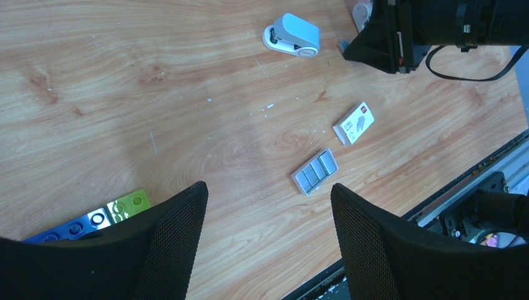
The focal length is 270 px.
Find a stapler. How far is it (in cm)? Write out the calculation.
Pixel: (291, 37)
Opposite edges: (266, 28), (319, 41)
Span in the image = √((319 - 266)² + (41 - 28)²) = 55 px
True span ≈ 6.1 cm
Distance from the camera = focal length × true span / span in the image = 270 × 6.1 / 55 = 29.9 cm
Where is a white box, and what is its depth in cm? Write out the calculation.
Pixel: (353, 124)
Opposite edges: (345, 114), (363, 133)
Span in the image = √((363 - 345)² + (133 - 114)²) = 26 px
True span ≈ 3.4 cm
Distance from the camera = focal length × true span / span in the image = 270 × 3.4 / 26 = 35.3 cm
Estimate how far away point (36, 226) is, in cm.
21.6
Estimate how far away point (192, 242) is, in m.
0.122
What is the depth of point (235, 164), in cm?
29.1
